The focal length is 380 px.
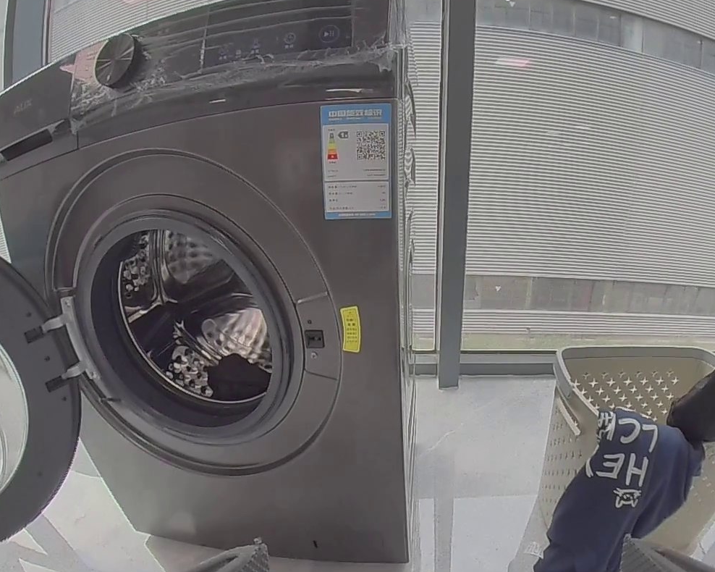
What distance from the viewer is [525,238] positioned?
3.733ft

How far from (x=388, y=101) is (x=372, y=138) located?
0.039 m

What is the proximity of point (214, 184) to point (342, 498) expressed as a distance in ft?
1.504

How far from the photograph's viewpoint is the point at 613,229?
42.27 inches

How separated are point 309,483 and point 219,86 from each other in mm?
514

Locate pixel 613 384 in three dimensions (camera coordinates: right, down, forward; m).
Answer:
(0.502, 0.182, 0.614)

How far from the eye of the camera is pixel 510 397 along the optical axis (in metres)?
1.056

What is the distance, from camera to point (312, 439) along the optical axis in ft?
1.601

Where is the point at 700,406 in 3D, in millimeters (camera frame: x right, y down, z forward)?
(446, 142, 346)

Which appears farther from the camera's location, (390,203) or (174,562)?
(174,562)

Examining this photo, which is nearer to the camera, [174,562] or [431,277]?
[174,562]

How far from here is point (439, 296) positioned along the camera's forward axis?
1071 mm

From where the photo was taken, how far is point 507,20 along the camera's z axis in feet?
3.131

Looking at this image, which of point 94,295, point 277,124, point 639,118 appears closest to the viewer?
point 277,124

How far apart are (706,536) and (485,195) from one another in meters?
1.090

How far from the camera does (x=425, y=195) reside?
3.562 feet

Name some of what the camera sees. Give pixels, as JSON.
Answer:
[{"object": "washing machine", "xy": [221, 282]}]

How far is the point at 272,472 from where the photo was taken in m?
0.519
